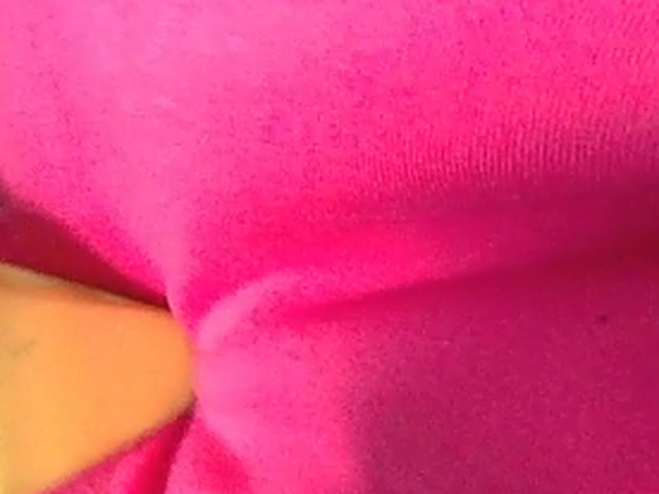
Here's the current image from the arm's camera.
**distance camera the red cloth located at (526, 273)
Answer in a sentence.**
It's roughly 94 mm from the lens.

**The spot at pixel (208, 440) — depth? Tell me briefly.**
Depth: 119 mm.

**distance from camera to the spot at pixel (612, 182)? Answer in a sentence.**
It's roughly 82 mm from the lens.

**For this image, is the spot at pixel (244, 225) less than 70 mm away from the camera? Return a boolean.**
false

